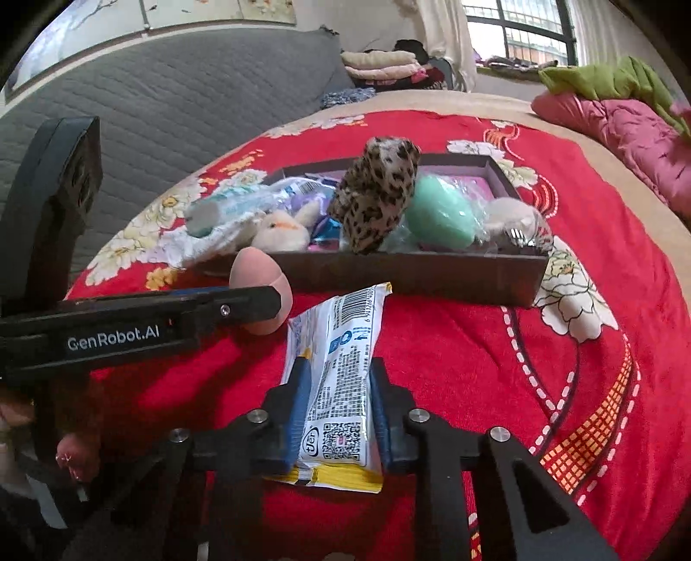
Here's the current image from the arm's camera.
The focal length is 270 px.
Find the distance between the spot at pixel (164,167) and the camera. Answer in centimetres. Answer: Approximately 55.2 cm.
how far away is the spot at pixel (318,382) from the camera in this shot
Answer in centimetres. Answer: Approximately 11.7 cm.
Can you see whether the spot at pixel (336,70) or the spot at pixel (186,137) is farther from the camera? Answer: The spot at pixel (336,70).
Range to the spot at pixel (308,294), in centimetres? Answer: Approximately 19.2 cm.
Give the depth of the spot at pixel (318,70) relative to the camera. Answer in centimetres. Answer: Approximately 108.1 cm.
